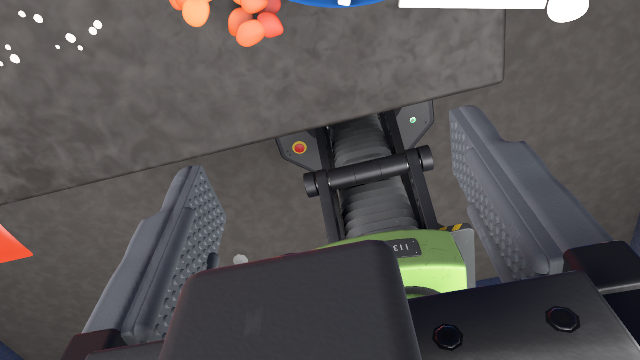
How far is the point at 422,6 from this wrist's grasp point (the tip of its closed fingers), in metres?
0.571

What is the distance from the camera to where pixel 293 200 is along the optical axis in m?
1.774

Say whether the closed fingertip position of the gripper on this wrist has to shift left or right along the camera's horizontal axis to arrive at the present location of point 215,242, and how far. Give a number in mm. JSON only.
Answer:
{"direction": "left", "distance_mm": 43}

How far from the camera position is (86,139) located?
75.1cm

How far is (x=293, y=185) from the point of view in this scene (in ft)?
5.666

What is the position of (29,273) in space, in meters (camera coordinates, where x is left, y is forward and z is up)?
(1.419, 1.953, -0.457)

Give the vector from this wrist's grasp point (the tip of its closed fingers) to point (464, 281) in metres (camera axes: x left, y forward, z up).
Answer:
(-0.208, 0.426, -0.153)

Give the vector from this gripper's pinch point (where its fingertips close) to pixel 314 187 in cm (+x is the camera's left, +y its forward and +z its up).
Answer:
(1.4, 64.2, -2.0)

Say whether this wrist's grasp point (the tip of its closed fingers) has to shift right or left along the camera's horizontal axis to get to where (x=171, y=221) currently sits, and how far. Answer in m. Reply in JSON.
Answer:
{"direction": "left", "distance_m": 0.051}

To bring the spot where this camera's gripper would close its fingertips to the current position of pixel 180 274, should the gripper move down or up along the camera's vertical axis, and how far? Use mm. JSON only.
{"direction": "down", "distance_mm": 34}

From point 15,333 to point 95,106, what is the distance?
2207 mm

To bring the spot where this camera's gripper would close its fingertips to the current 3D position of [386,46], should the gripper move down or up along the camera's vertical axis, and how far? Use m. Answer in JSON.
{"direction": "up", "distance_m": 0.222}

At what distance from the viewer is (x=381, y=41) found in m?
0.674

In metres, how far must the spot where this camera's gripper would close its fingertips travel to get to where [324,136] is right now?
0.861

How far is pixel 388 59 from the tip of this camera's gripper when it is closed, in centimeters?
58.3

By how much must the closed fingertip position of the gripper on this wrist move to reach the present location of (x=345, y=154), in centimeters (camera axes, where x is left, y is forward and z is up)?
(-5.9, 82.4, 5.8)

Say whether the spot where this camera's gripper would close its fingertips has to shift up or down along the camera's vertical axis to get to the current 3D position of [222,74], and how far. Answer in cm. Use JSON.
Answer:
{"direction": "up", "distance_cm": 17.8}

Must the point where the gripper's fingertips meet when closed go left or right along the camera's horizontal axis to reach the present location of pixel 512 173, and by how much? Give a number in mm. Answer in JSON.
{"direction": "right", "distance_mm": 48}

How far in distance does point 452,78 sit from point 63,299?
7.293 feet

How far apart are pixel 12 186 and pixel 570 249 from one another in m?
0.984
